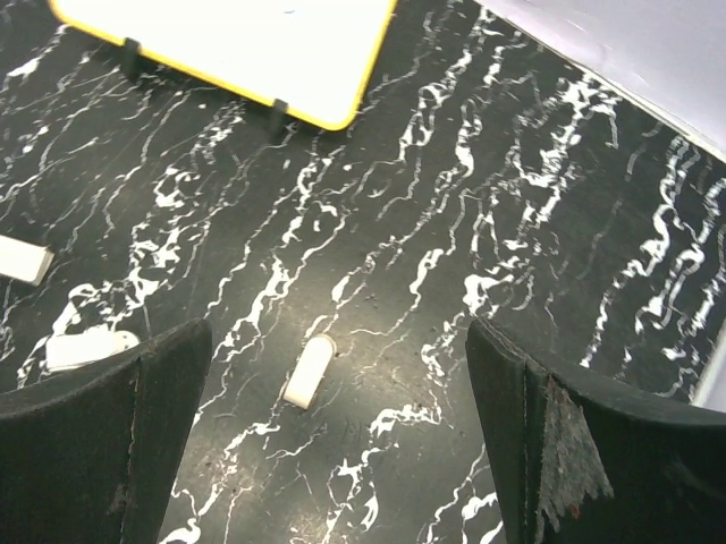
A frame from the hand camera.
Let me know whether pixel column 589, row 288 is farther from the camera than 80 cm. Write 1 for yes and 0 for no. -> 0
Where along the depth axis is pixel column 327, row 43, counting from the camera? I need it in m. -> It's 0.395 m away.
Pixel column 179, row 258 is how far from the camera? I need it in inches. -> I'd say 15.9 in.
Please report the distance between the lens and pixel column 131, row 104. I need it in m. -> Approximately 0.429 m.
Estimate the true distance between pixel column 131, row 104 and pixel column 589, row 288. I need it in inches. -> Straight line: 19.1 in.
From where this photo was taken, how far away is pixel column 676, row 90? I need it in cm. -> It's about 47.6 cm away.
